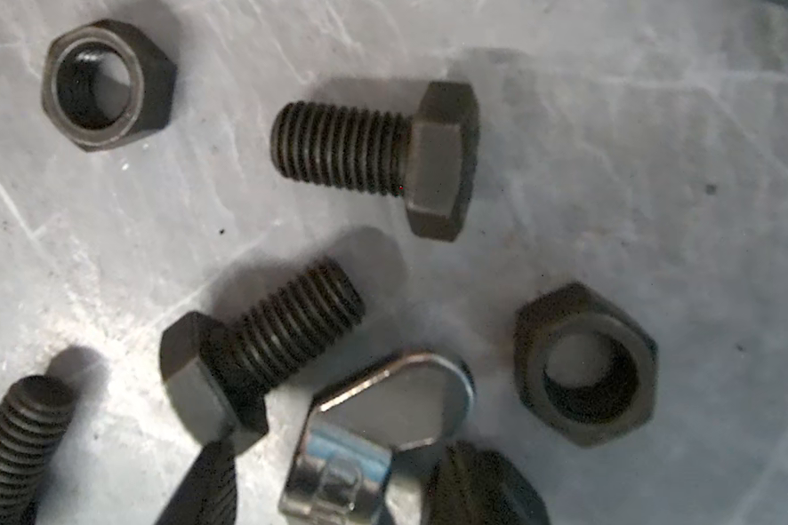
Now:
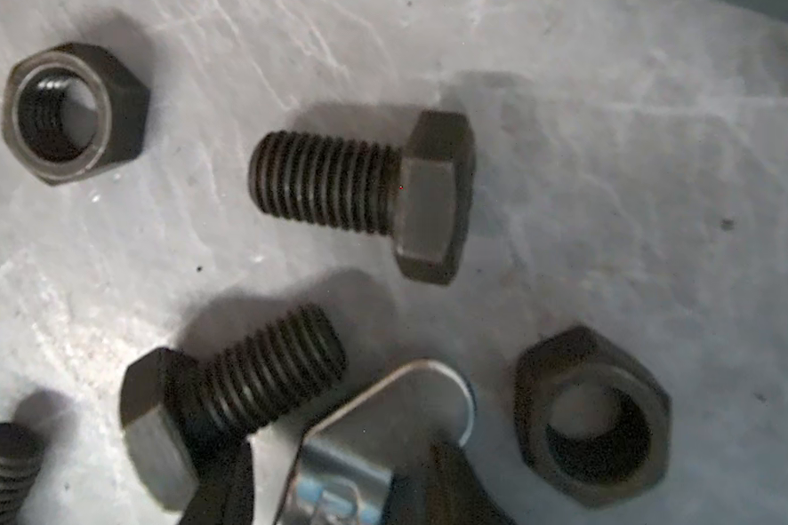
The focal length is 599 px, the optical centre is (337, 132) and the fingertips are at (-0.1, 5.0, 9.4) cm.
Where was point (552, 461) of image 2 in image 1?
[549, 403]
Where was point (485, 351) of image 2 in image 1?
[487, 307]
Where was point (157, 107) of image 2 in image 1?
[183, 81]
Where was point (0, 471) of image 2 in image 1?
[37, 416]
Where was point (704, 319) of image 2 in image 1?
[689, 276]
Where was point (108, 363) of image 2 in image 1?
[137, 320]
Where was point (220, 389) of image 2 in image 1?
[250, 340]
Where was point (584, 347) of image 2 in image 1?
[579, 302]
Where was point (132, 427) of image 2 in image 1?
[173, 379]
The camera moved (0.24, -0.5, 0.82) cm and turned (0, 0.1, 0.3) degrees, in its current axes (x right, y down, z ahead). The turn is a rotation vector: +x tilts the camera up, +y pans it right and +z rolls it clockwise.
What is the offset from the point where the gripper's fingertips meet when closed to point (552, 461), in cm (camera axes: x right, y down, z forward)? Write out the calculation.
In image 1: (549, 403)
Lens distortion: small
Without the rotation = (549, 403) rotated by (0, -0.1, -0.3) degrees = (549, 402)
Parallax in y = 402 − 461 = -59 px
Pixels from centre = 402 − 132 = 270 px
Depth = (focal length × move down − pixels from centre × move ahead) ÷ parallax = (599 × (-0.5) − 270 × 0.82) ÷ (-59) = (-299.5 − 221.4) ÷ (-59) = -520.9 ÷ (-59) = 8.8 cm
Right of the camera ≈ 3.2 cm
Down from the camera ≈ 4.6 cm
From the fingertips = (right, down, depth) − fingertips = (3.2, 4.6, 8.8) − (-0.1, 5.0, 9.4) = (3.3, -0.4, -0.6) cm
Is that point where the fingertips would close? maybe
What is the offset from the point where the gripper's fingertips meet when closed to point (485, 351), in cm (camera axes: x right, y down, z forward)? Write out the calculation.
In image 1: (487, 307)
Lens distortion: small
Without the rotation = (487, 307) rotated by (0, -0.1, -0.3) degrees = (487, 306)
Parallax in y = 306 − 351 = -45 px
Pixels from centre = 306 − 132 = 174 px
Depth = (focal length × move down − pixels from centre × move ahead) ÷ parallax = (599 × (-0.5) − 174 × 0.82) ÷ (-45) = (-299.5 − 142.68) ÷ (-45) = -442.18 ÷ (-45) = 9.8 cm
Right of the camera ≈ 2.4 cm
Down from the camera ≈ 3.4 cm
From the fingertips = (right, down, depth) − fingertips = (2.4, 3.4, 9.8) − (-0.1, 5.0, 9.4) = (2.5, -1.6, 0.4) cm
Is that point where the fingertips would close? maybe
